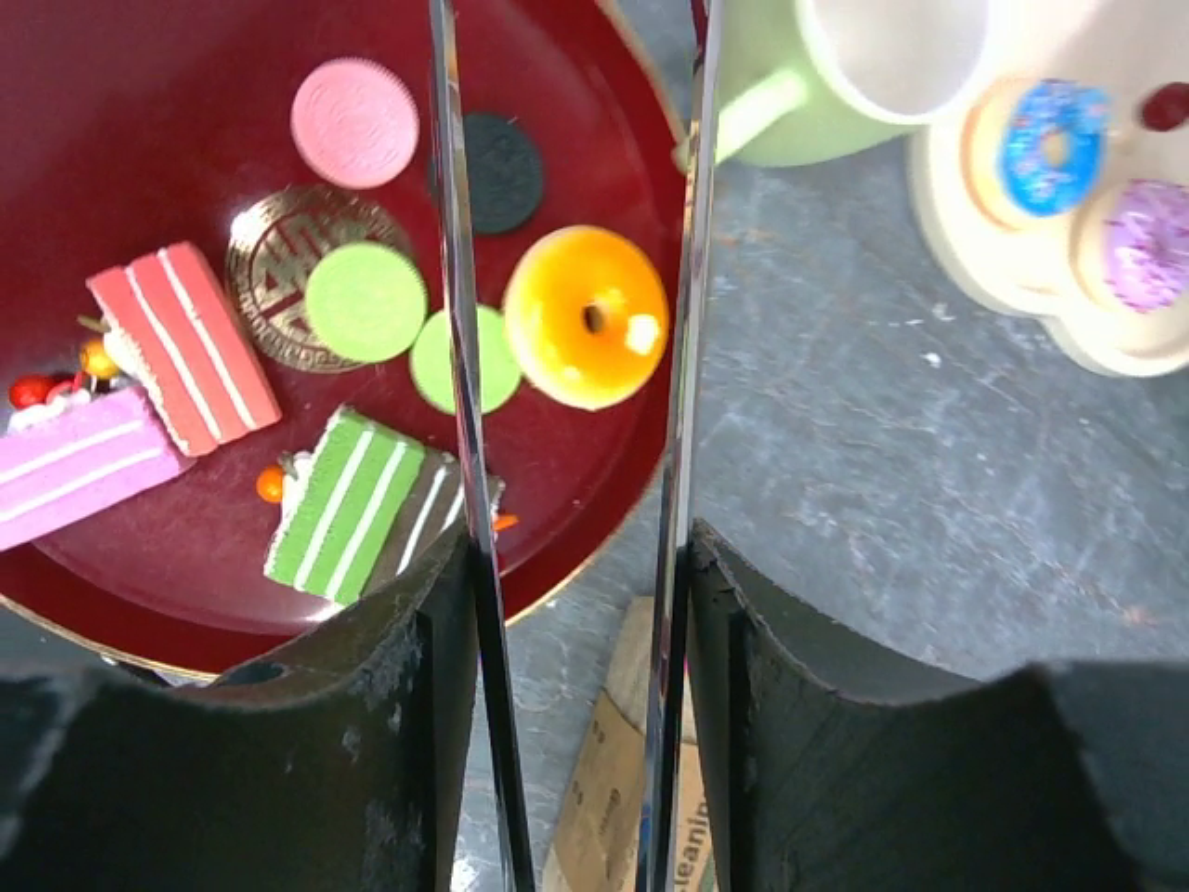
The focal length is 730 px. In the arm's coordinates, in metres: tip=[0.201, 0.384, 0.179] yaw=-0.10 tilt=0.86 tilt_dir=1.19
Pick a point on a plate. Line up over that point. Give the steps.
Plate: at (145, 140)
Going straight down, the gripper lands at: (462, 465)
Gap right in the picture ~ -0.110 m
Gap up in the picture ~ 0.120 m
Picture right, in the arm's axes = (cos(yaw), sin(yaw)) = (cos(-0.10), sin(-0.10)) = (0.995, -0.100)
Picture up, in the arm's axes = (-sin(yaw), cos(yaw)) = (0.100, 0.995)
Move = gap right * picture right + gap up * picture up = -0.110 * (0.995, -0.100) + 0.120 * (0.100, 0.995) = (-0.097, 0.130) m
New position = tip + move = (0.201, 0.384) + (-0.097, 0.130) = (0.104, 0.514) m
Length of the move = sqrt((-0.097)**2 + 0.130**2) = 0.162 m
Already lined up (within 0.02 m)? 0.162 >= 0.02, so no
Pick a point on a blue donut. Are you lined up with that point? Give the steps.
Blue donut: at (1067, 110)
Going straight down, the gripper lands at: (462, 465)
Gap right in the picture ~ 0.283 m
Gap up in the picture ~ 0.162 m
Picture right, in the arm's axes = (cos(yaw), sin(yaw)) = (cos(-0.10), sin(-0.10)) = (0.995, -0.100)
Picture up, in the arm's axes = (-sin(yaw), cos(yaw)) = (0.100, 0.995)
Move = gap right * picture right + gap up * picture up = 0.283 * (0.995, -0.100) + 0.162 * (0.100, 0.995) = (0.298, 0.133) m
New position = tip + move = (0.201, 0.384) + (0.298, 0.133) = (0.499, 0.517) m
Length of the move = sqrt(0.298**2 + 0.133**2) = 0.326 m
Lined up (within 0.02 m)? 0.326 >= 0.02, so no
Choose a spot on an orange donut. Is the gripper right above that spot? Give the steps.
Orange donut: at (584, 298)
Going straight down, the gripper lands at: (462, 465)
Gap right in the picture ~ 0.043 m
Gap up in the picture ~ 0.066 m
Picture right, in the arm's axes = (cos(yaw), sin(yaw)) = (cos(-0.10), sin(-0.10)) = (0.995, -0.100)
Picture up, in the arm's axes = (-sin(yaw), cos(yaw)) = (0.100, 0.995)
Move = gap right * picture right + gap up * picture up = 0.043 * (0.995, -0.100) + 0.066 * (0.100, 0.995) = (0.049, 0.061) m
New position = tip + move = (0.201, 0.384) + (0.049, 0.061) = (0.250, 0.445) m
Length of the move = sqrt(0.049**2 + 0.061**2) = 0.078 m
Lined up (within 0.02 m)? 0.078 >= 0.02, so no
